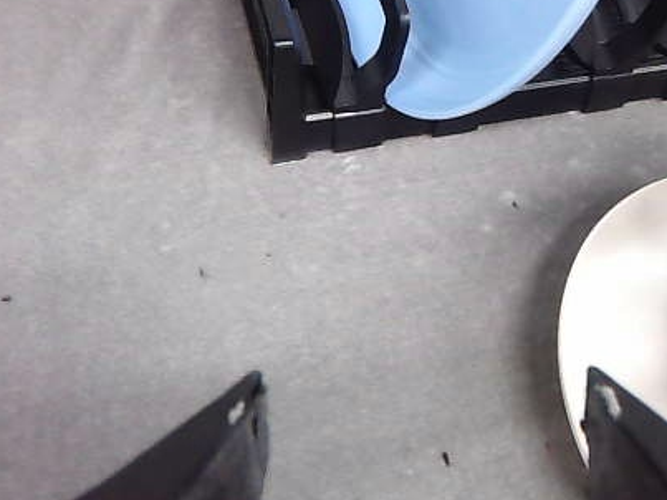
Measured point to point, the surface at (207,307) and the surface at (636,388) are 18 cm apart.
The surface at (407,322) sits 32 cm from the camera.
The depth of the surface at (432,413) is 31 cm.
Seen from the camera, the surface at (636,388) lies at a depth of 31 cm.
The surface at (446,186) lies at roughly 36 cm from the camera.
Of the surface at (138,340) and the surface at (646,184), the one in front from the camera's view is the surface at (138,340).
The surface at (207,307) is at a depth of 32 cm.
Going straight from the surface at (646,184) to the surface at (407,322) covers 15 cm.
